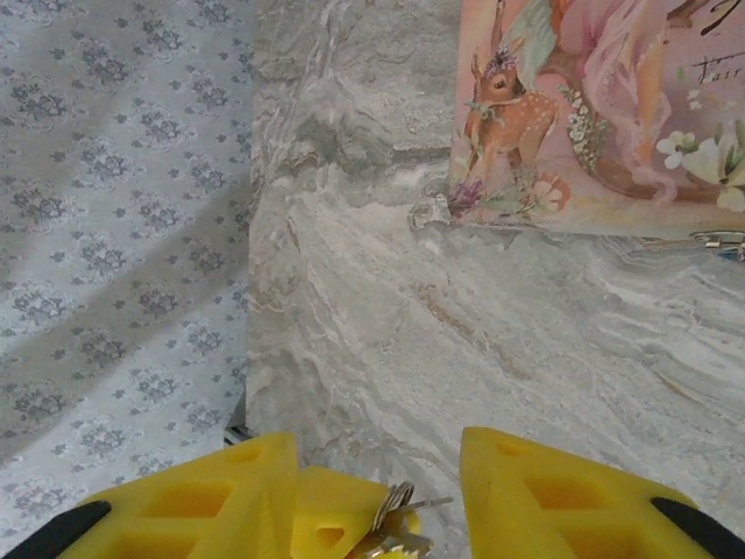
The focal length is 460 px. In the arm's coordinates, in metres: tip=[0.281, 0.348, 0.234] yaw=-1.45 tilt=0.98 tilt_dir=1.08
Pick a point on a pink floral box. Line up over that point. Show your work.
Pink floral box: pixel (601, 107)
Going straight down, the gripper lands at: (704, 358)
Offset right in the image ≈ -0.007 m
Offset up in the image ≈ 0.109 m
Image right, in the arm's axes = (cos(yaw), sin(yaw)) = (cos(-1.45), sin(-1.45)) = (0.121, -0.993)
Image up, in the arm's axes = (-sin(yaw), cos(yaw)) = (0.993, 0.121)
Move = offset right × image right + offset up × image up = -0.007 × (0.121, -0.993) + 0.109 × (0.993, 0.121) = (0.107, 0.020) m
New position = tip + move = (0.281, 0.348) + (0.107, 0.020) = (0.388, 0.368) m
Length of the move = √(0.107² + 0.020²) = 0.109 m
Already lined up (within 0.02 m)? 0.109 ≥ 0.02, so no
